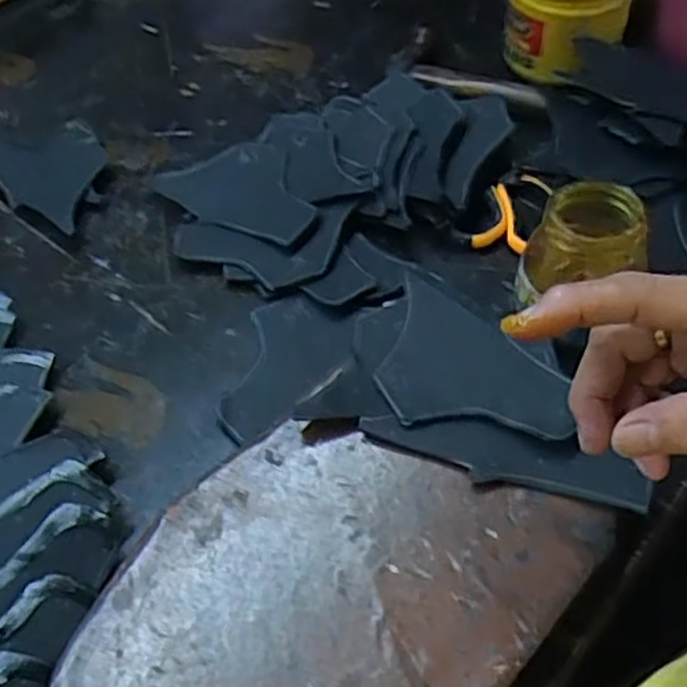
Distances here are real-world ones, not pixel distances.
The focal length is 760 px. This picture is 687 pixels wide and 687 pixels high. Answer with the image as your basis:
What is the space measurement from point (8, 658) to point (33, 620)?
0.062 feet

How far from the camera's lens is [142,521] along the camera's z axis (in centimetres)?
40.9

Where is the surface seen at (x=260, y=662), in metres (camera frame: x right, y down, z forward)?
(-0.036, 0.140, 0.336)

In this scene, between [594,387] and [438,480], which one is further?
[438,480]

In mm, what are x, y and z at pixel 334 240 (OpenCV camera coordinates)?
(-6, -68, 509)

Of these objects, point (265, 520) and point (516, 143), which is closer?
point (265, 520)

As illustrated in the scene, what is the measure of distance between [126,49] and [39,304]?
0.33 metres

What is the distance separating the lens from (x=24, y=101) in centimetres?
68.5

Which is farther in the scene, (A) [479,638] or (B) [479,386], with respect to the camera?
(B) [479,386]

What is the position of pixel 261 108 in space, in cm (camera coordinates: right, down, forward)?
(-6.9, -19.9, 64.9)

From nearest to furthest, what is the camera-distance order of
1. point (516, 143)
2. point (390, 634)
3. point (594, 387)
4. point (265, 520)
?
point (594, 387), point (390, 634), point (265, 520), point (516, 143)

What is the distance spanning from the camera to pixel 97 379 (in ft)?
1.55

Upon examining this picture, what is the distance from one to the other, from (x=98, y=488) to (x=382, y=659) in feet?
0.55

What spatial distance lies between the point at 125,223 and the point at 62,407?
0.17m

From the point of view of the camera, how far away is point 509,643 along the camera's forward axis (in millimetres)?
331

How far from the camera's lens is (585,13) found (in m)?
0.56

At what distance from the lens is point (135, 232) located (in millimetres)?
562

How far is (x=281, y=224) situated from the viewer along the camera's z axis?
0.53 m

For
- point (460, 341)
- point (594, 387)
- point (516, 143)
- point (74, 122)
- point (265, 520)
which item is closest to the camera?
point (594, 387)

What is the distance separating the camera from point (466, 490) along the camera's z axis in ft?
1.25

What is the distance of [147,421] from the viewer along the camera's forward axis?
17.79 inches

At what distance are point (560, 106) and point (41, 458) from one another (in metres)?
0.41

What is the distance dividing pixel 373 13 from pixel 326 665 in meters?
0.60
